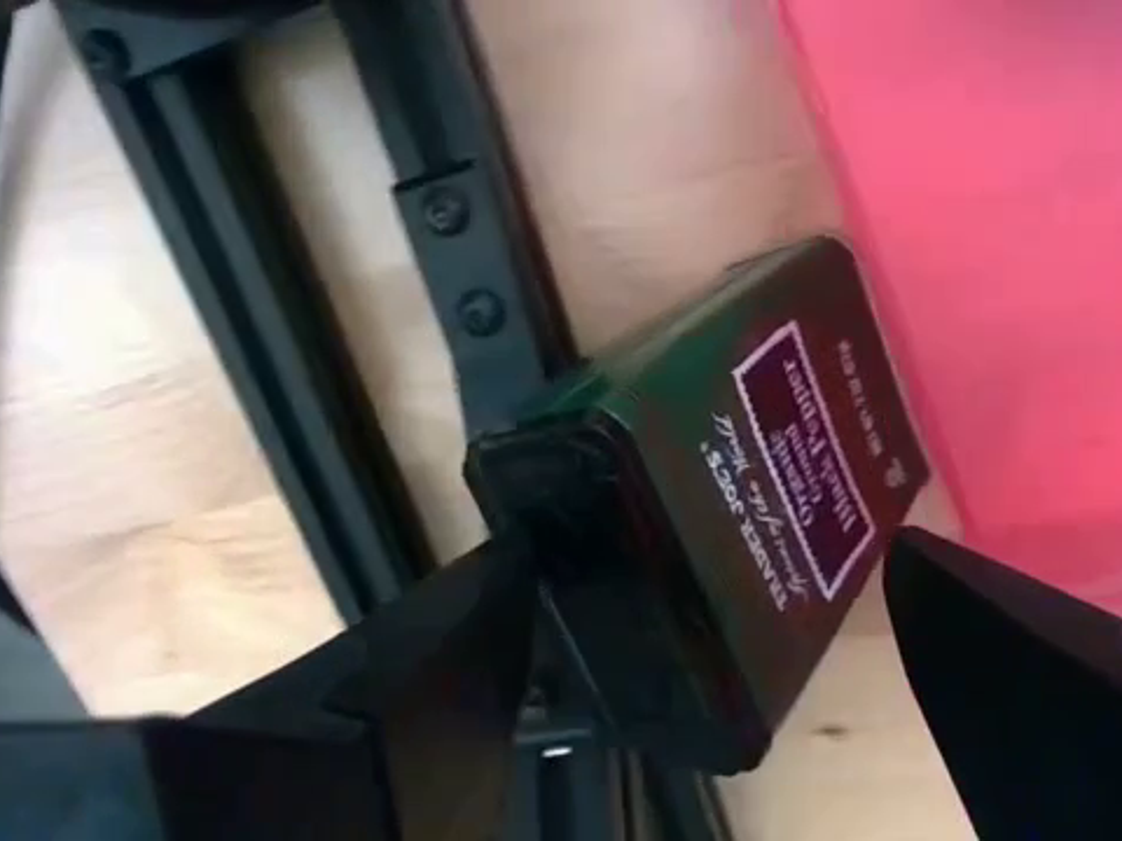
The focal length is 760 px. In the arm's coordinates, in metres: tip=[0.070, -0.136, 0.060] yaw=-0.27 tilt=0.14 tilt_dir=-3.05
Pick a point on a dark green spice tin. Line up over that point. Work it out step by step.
Dark green spice tin: at (758, 526)
Where the gripper would land: (705, 560)
Gap right in the image ~ 0.007 m
Gap up in the image ~ 0.003 m
Image right, in the arm's axes = (cos(yaw), sin(yaw)) = (cos(-0.27), sin(-0.27)) = (0.964, -0.267)
Image up, in the arm's axes = (-sin(yaw), cos(yaw)) = (0.267, 0.964)
Move = gap right * image right + gap up * image up = 0.007 * (0.964, -0.267) + 0.003 * (0.267, 0.964) = (0.008, 0.001) m
New position = tip + move = (0.070, -0.136) + (0.008, 0.001) = (0.078, -0.135) m
Distance to move = sqrt(0.008**2 + 0.001**2) = 0.008 m
Lined up before moving (within 0.02 m)? 0.008 < 0.02, so yes
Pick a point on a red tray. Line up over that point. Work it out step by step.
Red tray: at (1097, 258)
Where the gripper would land: (705, 560)
Gap right in the image ~ 0.076 m
Gap up in the image ~ 0.032 m
Image right, in the arm's axes = (cos(yaw), sin(yaw)) = (cos(-0.27), sin(-0.27)) = (0.964, -0.267)
Image up, in the arm's axes = (-sin(yaw), cos(yaw)) = (0.267, 0.964)
Move = gap right * image right + gap up * image up = 0.076 * (0.964, -0.267) + 0.032 * (0.267, 0.964) = (0.082, 0.011) m
New position = tip + move = (0.070, -0.136) + (0.082, 0.011) = (0.152, -0.125) m
Distance to move = sqrt(0.082**2 + 0.011**2) = 0.083 m
Lined up before moving (within 0.02 m)? 0.083 >= 0.02, so no
